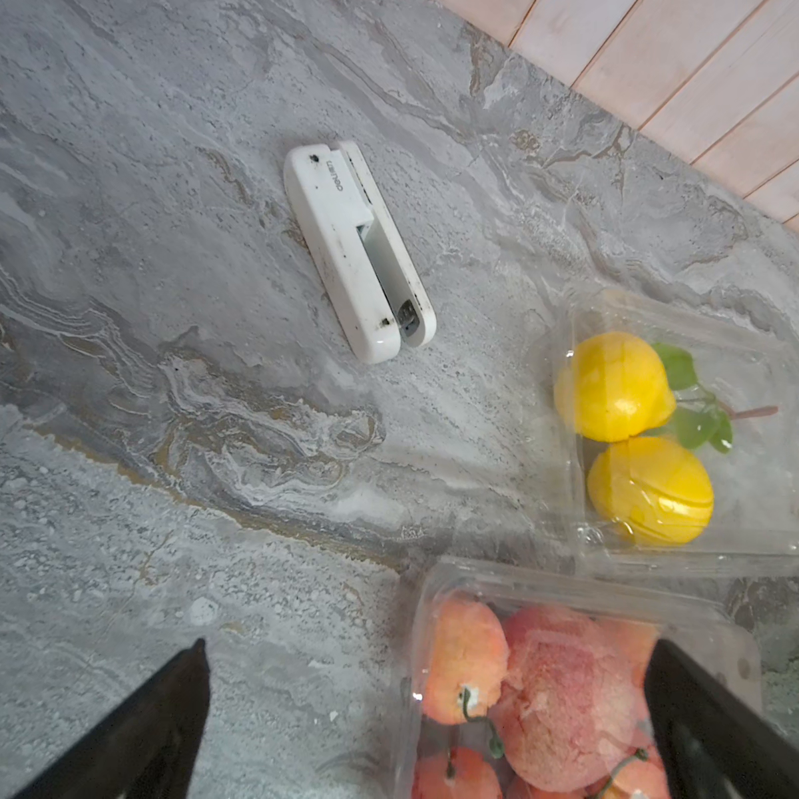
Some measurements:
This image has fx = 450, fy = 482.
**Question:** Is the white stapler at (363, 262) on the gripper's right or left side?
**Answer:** Looks like left.

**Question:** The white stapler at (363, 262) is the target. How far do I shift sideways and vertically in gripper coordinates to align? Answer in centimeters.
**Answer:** The gripper should go 3.0 cm to the left and 5.0 cm up.

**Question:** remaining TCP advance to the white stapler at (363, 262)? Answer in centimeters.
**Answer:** Looks like 15.9 cm.

